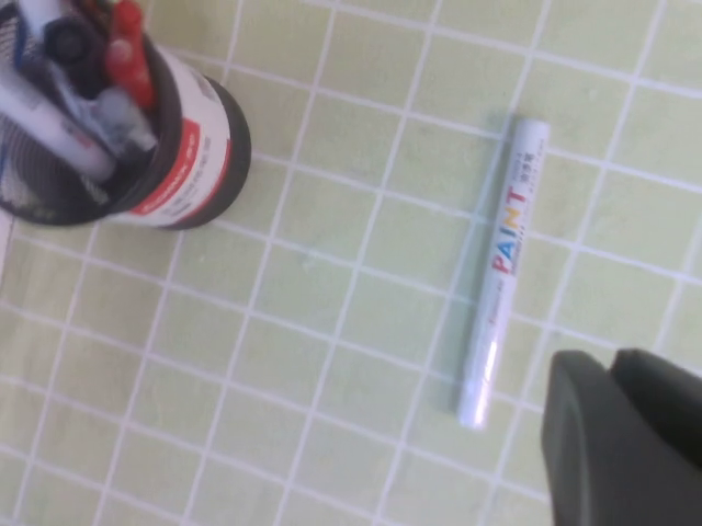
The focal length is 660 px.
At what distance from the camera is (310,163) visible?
335 millimetres

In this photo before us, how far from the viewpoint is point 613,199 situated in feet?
1.005

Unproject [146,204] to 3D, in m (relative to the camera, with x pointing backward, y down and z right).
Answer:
(-0.270, -0.027, -0.080)

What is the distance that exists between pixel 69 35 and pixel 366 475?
238 mm

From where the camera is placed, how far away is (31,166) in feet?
0.855

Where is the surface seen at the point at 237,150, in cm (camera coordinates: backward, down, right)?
(-32.2, -5.8, -5.1)

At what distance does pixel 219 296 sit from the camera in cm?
34.8

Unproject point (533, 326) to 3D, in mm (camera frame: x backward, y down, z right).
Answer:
(-316, 27, 91)

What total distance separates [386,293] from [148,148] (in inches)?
5.33

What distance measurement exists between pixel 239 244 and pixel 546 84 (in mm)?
169

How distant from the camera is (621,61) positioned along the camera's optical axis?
302mm

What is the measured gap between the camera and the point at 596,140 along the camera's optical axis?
1.006ft

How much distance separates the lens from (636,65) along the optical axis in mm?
301

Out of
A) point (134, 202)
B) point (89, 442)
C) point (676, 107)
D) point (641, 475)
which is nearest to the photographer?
point (641, 475)

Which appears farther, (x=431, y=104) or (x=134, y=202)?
(x=431, y=104)

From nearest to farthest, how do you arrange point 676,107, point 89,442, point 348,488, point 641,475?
1. point 641,475
2. point 676,107
3. point 348,488
4. point 89,442

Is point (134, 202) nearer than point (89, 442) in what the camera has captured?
Yes

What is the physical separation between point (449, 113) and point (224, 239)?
130mm

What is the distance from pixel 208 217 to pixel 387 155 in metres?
0.096

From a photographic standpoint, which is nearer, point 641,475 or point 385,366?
point 641,475

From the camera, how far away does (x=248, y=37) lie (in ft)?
1.111

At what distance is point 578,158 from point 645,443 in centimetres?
24.7

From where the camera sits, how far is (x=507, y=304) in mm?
317
